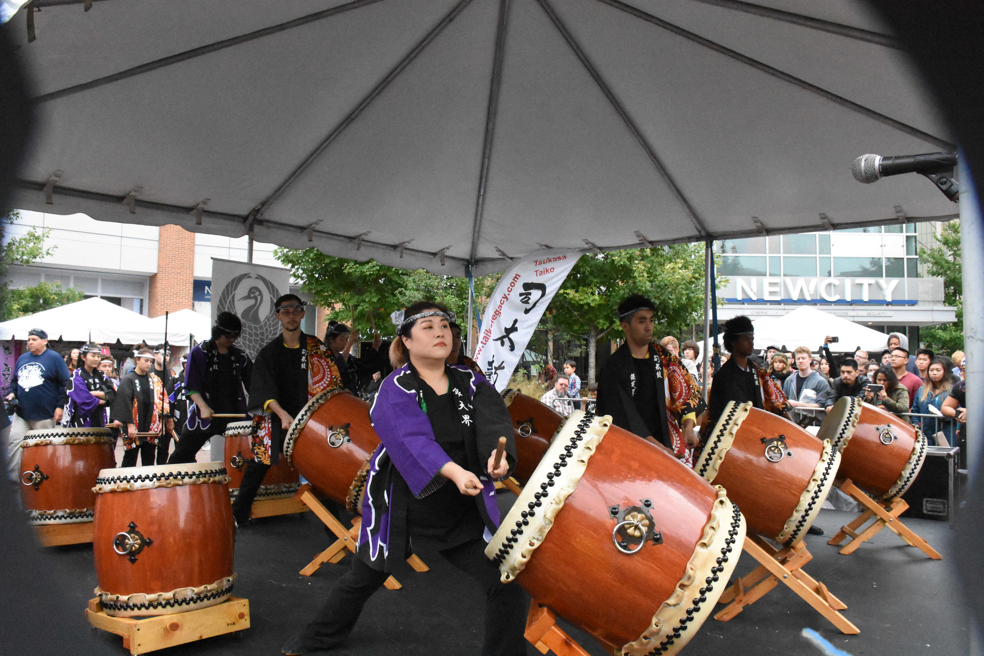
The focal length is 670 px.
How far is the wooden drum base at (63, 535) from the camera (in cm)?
406.2
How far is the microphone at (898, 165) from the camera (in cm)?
163.7
